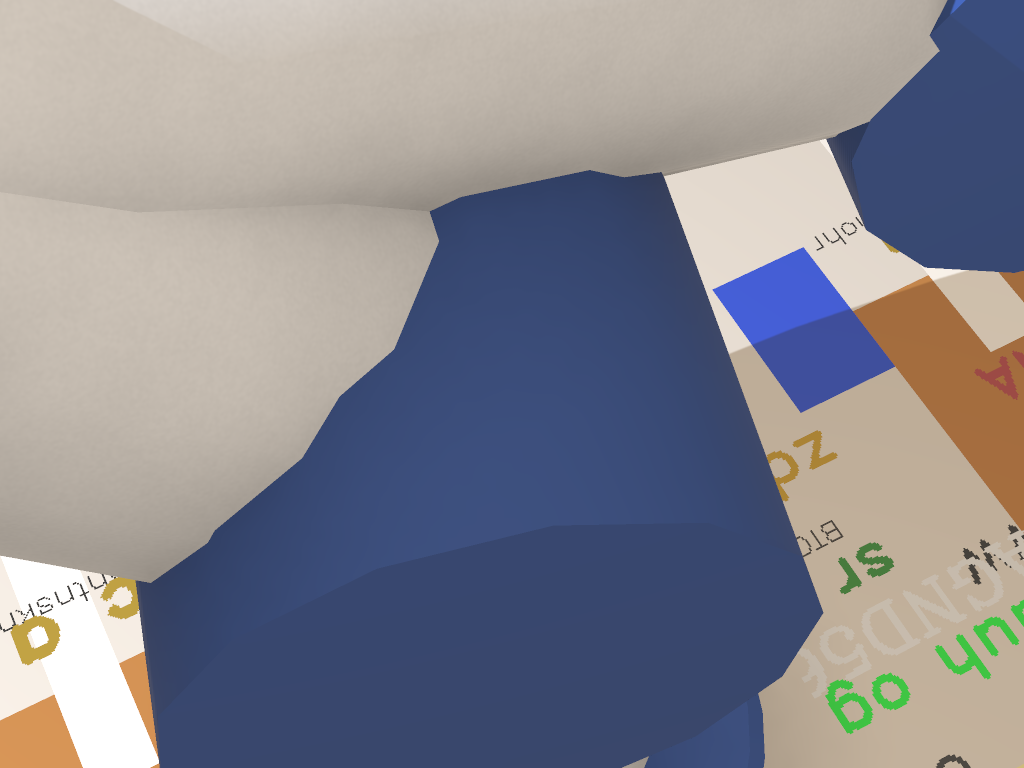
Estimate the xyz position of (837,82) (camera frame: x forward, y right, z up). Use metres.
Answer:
(0.289, 0.055, 0.051)

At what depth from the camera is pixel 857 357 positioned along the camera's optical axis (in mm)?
532

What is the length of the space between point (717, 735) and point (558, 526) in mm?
224

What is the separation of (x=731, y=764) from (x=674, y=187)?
0.704ft

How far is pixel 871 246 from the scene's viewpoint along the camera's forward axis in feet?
1.82

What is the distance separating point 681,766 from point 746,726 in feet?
0.07

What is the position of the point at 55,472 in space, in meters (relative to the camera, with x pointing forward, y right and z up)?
(0.221, -0.059, -0.011)

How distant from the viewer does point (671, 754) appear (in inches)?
17.03

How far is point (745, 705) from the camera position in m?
0.44

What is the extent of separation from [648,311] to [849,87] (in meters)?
0.07

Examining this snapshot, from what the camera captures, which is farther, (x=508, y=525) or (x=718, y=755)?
(x=718, y=755)

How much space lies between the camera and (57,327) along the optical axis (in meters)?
0.21

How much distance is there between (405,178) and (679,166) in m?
0.07

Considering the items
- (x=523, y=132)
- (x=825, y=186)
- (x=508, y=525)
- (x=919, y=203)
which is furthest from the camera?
(x=825, y=186)

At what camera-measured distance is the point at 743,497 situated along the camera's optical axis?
9.80 inches

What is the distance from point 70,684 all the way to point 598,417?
0.30m

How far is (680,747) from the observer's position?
43.3 centimetres

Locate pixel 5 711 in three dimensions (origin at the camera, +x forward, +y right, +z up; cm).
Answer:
(48.7, -14.4, -9.3)

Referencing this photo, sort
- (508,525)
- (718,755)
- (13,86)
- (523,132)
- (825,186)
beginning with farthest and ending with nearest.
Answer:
1. (825,186)
2. (718,755)
3. (523,132)
4. (508,525)
5. (13,86)

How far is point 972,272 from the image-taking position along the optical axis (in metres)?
0.55

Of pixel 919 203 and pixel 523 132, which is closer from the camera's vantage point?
pixel 523 132

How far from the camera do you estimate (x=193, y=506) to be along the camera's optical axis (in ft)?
0.78

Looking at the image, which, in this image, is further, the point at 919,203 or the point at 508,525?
the point at 919,203
